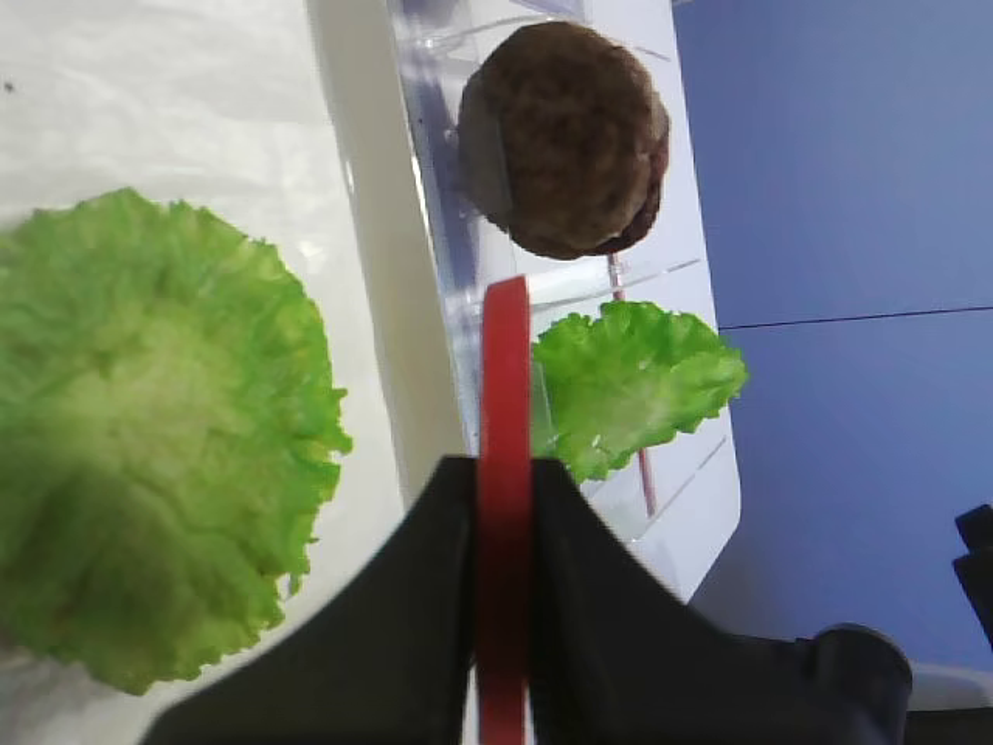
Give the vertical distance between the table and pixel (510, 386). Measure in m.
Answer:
0.132
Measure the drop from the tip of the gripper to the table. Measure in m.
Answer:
0.122
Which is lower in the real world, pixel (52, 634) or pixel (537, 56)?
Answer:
pixel (52, 634)
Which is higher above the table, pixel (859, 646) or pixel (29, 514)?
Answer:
pixel (859, 646)
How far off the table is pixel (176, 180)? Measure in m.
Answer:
0.000
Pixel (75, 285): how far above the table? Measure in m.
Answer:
0.019
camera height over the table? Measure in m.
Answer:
0.188
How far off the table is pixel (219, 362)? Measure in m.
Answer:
0.018
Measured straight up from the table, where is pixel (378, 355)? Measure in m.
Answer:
0.000
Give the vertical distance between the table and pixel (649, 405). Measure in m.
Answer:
0.064
